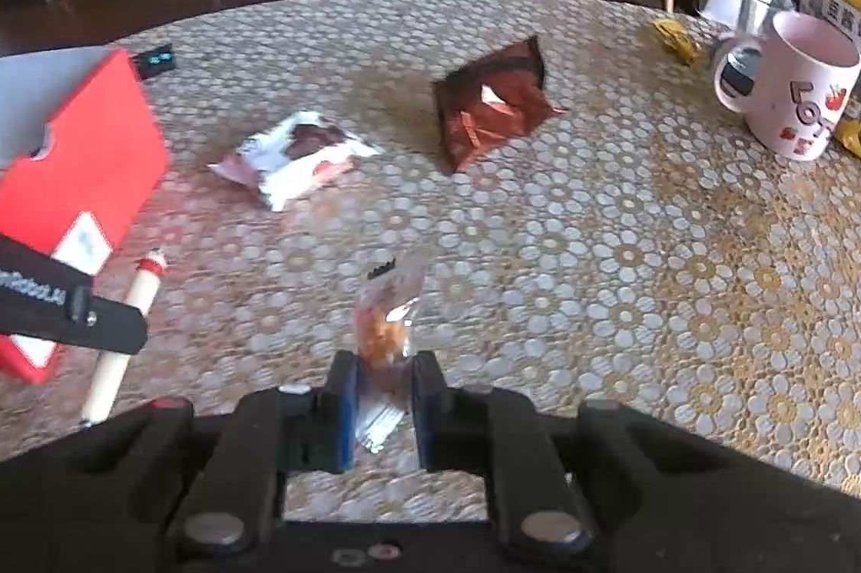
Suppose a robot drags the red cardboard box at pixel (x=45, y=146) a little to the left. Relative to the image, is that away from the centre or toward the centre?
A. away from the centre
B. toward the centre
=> A
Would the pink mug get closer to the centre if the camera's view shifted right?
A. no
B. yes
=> B
